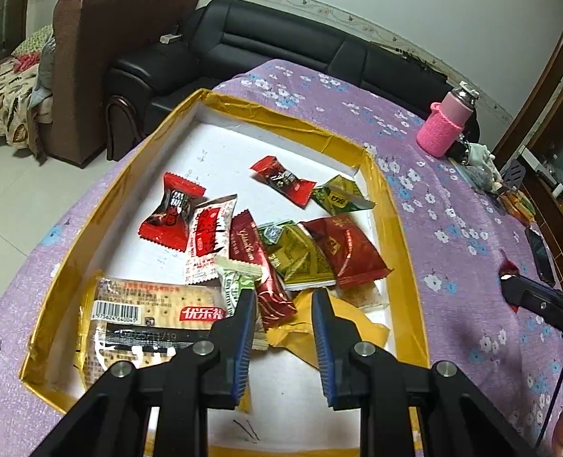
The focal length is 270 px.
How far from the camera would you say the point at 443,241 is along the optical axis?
32.1 centimetres

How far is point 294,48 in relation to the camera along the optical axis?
1.216 metres

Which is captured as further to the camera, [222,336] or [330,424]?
[330,424]

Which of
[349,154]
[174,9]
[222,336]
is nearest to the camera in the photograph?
[222,336]

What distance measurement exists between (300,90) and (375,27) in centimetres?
129.1

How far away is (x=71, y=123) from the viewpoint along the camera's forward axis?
903 mm

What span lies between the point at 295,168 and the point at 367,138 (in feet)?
0.719

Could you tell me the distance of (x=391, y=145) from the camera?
1.532 feet

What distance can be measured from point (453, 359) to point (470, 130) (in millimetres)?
1662

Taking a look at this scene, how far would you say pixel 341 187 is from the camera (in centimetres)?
24.3

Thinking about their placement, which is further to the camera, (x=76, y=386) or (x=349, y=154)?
(x=349, y=154)

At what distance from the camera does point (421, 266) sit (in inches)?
10.75

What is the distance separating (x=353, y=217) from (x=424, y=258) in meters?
0.099

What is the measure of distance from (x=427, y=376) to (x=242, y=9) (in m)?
1.655

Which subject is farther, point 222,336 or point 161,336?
point 161,336

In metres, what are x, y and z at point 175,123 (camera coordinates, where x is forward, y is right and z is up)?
(0.232, -0.100, 0.100)

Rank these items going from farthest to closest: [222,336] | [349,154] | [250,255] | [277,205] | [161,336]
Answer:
[349,154], [277,205], [250,255], [161,336], [222,336]

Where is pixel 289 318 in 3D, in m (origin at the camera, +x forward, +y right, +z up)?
(0.163, 0.005, -0.055)

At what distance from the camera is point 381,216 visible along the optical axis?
0.265 metres

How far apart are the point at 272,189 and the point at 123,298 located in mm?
172

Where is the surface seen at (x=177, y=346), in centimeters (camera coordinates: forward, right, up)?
(12.6, -5.4, -6.1)

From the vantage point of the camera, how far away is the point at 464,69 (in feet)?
4.088

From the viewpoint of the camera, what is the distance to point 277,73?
0.518 metres
